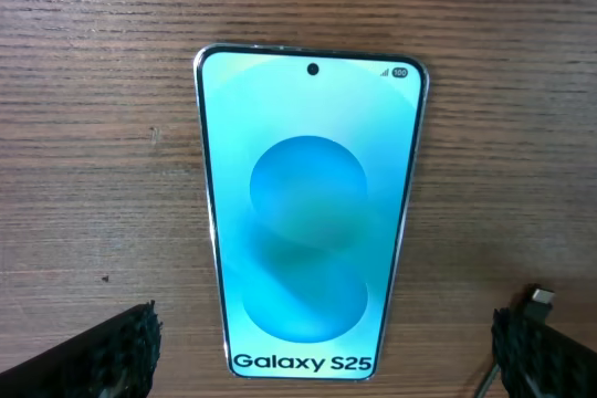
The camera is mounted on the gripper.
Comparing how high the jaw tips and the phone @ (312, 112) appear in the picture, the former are lower.
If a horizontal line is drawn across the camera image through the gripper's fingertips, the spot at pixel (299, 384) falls below it.
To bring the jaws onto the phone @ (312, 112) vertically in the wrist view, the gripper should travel 5 cm up.
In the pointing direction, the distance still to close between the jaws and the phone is 4 cm.
